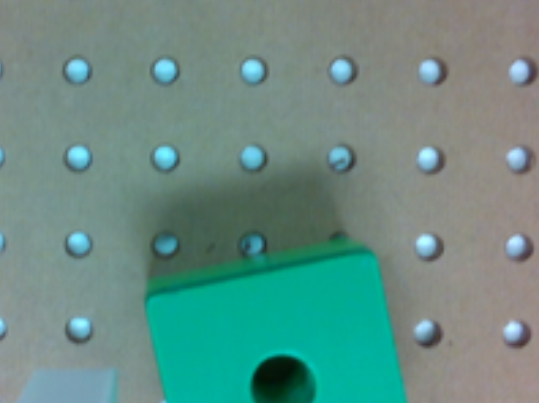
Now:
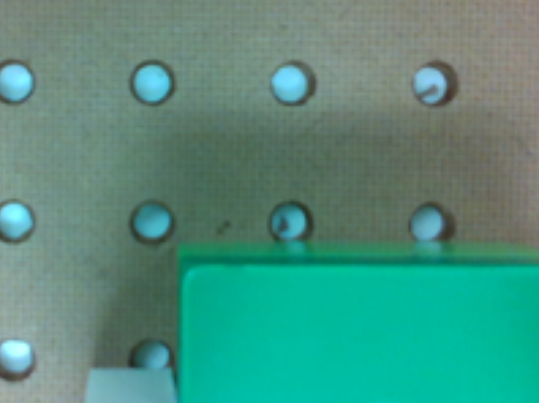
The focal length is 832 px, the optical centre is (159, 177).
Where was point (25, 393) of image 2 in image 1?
[87, 351]
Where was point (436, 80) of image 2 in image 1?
[344, 154]
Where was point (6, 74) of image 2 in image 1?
[73, 152]
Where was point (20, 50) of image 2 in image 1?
[82, 138]
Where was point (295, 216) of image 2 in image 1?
[255, 240]
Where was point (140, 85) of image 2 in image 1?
[157, 157]
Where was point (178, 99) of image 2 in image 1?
[181, 168]
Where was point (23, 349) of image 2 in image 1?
[85, 322]
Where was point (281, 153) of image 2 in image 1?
[246, 202]
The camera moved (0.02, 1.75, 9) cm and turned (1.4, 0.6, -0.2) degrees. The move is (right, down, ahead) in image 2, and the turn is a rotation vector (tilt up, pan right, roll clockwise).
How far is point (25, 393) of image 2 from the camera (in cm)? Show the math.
Match in image 1: (87, 351)
Lens distortion: small
Without the rotation = (87, 351) rotated by (-1.4, -0.6, 0.2) degrees = (77, 372)
Parallax in x = 77 - 25 = 52 px
Pixels from centre = 77 - 159 = -82 px
Depth = (focal length * move right - pixels from centre * move ahead) / parallax = (832 * 0.02 - (-82) * 9) / 52 = (16.64 - (-738)) / 52 = 754.64 / 52 = 14.5 cm
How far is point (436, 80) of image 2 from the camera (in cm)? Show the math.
Match in image 1: (344, 154)
Lens distortion: small
Without the rotation = (344, 154) rotated by (-1.4, -0.6, 0.2) degrees = (335, 175)
Parallax in x = 335 - 436 = -101 px
Pixels from centre = 335 - 159 = 176 px
Depth = (focal length * move right - pixels from centre * move ahead) / parallax = (832 * 0.02 - 176 * 9) / (-101) = (16.64 - 1584) / (-101) = -1567.36 / (-101) = 15.5 cm
